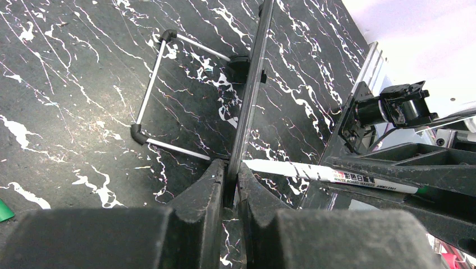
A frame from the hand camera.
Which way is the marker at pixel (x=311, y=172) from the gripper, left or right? Right
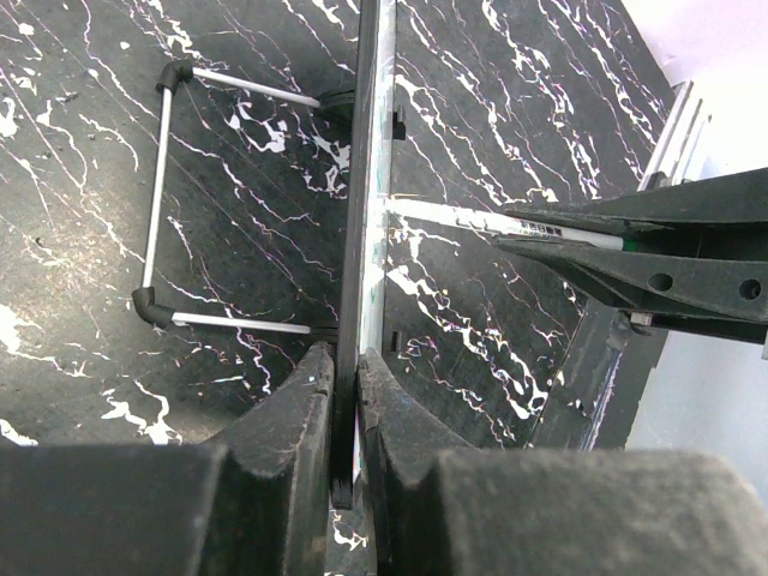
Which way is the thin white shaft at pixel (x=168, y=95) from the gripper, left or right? Left
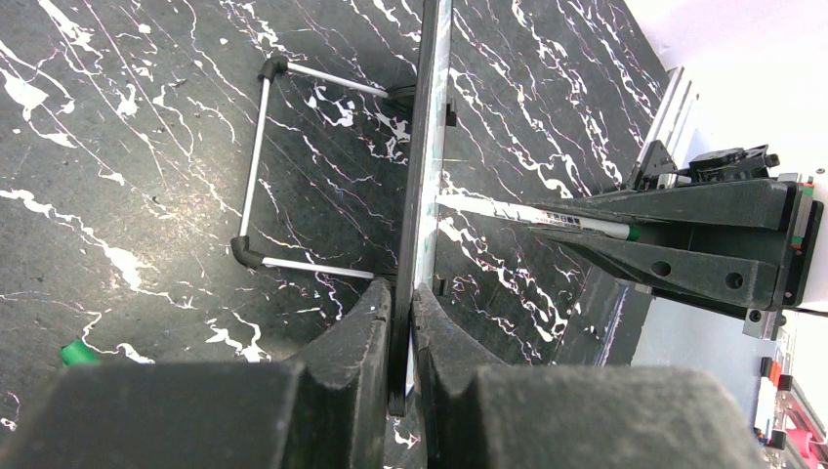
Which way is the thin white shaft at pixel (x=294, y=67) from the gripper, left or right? Left
